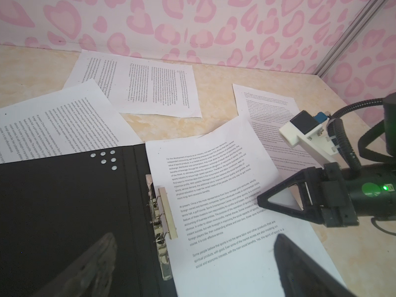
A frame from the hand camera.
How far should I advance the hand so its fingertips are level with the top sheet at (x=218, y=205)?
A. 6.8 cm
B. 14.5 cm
B.
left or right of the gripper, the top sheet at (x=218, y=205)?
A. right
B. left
A.
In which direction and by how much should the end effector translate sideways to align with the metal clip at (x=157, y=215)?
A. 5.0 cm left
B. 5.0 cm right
A.
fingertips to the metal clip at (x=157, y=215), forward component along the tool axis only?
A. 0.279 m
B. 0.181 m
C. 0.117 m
C.
